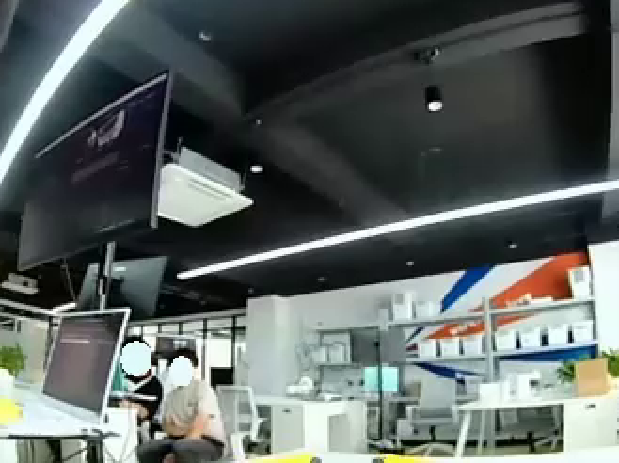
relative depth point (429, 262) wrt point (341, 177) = 1.50 metres
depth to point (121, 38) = 2.08 metres
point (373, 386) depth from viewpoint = 3.75 metres
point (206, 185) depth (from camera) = 3.22 metres
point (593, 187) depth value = 2.93 metres
